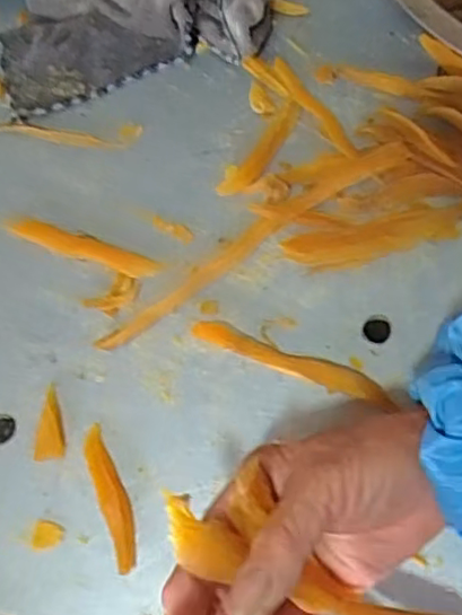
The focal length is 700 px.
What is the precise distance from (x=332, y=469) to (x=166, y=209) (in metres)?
0.191

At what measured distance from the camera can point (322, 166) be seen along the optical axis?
395 mm

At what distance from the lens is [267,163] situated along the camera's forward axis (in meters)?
0.402

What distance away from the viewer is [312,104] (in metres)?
0.394

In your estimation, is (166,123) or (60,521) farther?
(166,123)

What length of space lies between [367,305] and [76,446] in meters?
0.168

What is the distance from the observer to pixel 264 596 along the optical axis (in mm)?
262

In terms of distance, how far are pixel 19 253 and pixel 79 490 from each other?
136 mm

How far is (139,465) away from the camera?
36.9 cm

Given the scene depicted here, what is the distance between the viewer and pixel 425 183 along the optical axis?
38.2cm

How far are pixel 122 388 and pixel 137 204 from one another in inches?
4.13

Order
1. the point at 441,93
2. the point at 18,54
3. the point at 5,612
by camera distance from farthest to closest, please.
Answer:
the point at 18,54, the point at 441,93, the point at 5,612

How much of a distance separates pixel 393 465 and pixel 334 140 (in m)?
0.194

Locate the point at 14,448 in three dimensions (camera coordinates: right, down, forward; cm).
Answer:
(-11.0, 7.2, 38.3)

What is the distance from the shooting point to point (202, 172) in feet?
1.343

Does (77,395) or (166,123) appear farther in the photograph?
(166,123)

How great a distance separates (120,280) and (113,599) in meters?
0.160

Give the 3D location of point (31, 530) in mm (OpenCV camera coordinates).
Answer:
(-96, 108, 366)

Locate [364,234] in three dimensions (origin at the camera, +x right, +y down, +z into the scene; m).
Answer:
(0.073, -0.040, 0.377)

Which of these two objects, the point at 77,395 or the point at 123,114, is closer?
the point at 77,395

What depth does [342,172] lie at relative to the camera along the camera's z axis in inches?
15.21

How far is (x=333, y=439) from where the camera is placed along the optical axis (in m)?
0.296

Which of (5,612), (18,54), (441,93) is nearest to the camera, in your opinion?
(5,612)
